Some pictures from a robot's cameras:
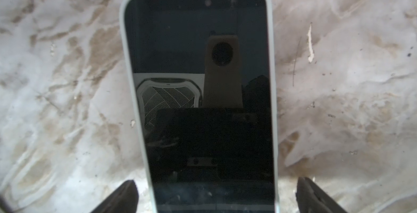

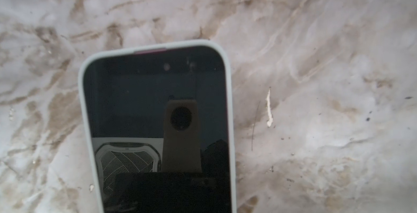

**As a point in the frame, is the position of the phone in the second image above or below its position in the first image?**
Below.

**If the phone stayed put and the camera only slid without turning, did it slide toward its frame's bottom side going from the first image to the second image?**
No.

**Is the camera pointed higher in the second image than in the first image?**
Yes.

